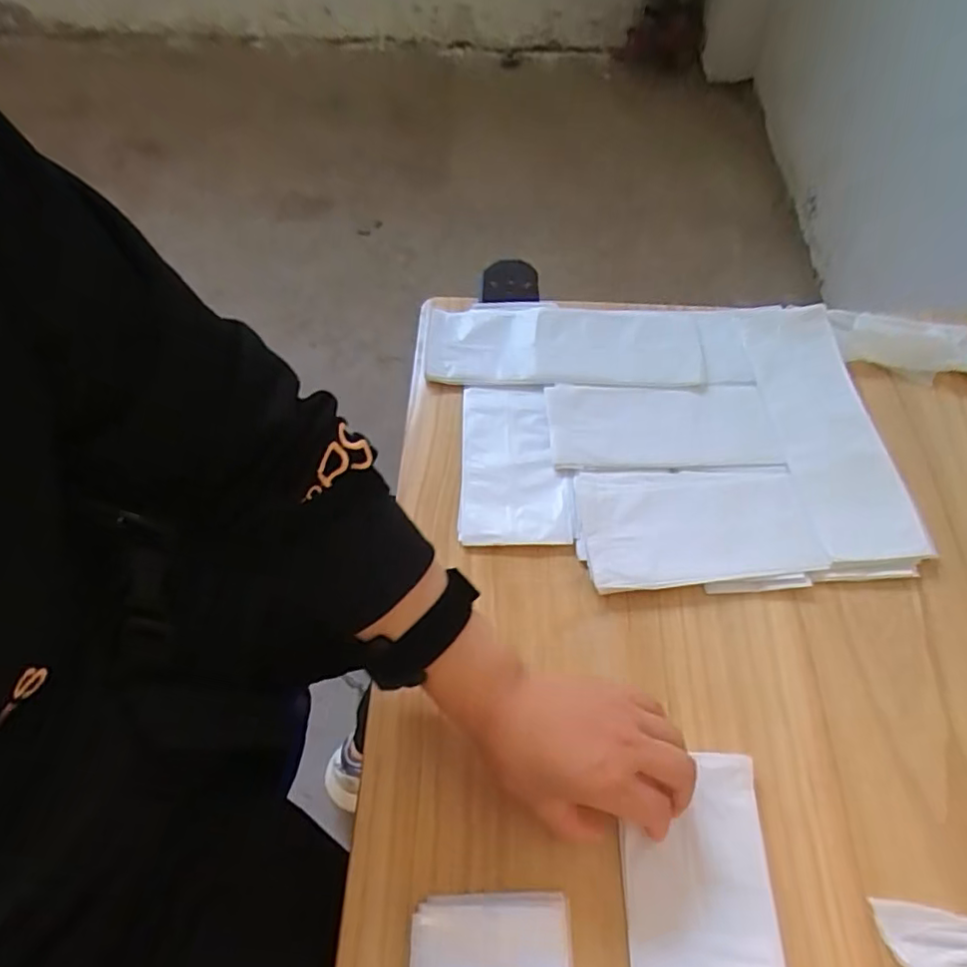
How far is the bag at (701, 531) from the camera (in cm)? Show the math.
Endpoints: (576, 536), (807, 518)
Real size ≈ 17.6 cm
Size in the image = √((807 - 576)² + (536 - 518)²) = 232 px
Focal length ≈ 590 px
Depth = focal length · real size / size in the image = 590 · 17.6 / 232 = 44.8 cm
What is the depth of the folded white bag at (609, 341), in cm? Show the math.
Endpoints: (425, 345), (743, 345)
Real size ≈ 29.5 cm
Size in the image = 743 - 425 = 318 px
Depth = focal length · real size / size in the image = 590 · 29.5 / 318 = 54.7 cm
